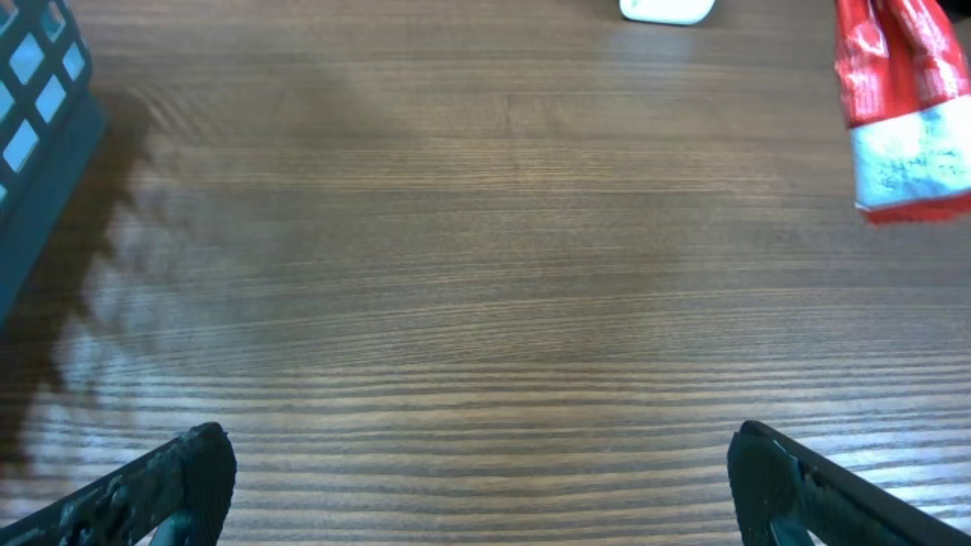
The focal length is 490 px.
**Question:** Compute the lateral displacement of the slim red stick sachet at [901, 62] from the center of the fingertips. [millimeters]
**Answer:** 119 millimeters to the right

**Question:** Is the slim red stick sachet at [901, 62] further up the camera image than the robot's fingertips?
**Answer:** yes

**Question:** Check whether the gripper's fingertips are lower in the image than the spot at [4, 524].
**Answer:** no

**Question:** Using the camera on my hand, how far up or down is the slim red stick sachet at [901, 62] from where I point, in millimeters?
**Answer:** 65 millimeters up

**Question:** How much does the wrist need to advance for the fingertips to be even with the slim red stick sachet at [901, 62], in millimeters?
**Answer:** 80 millimeters

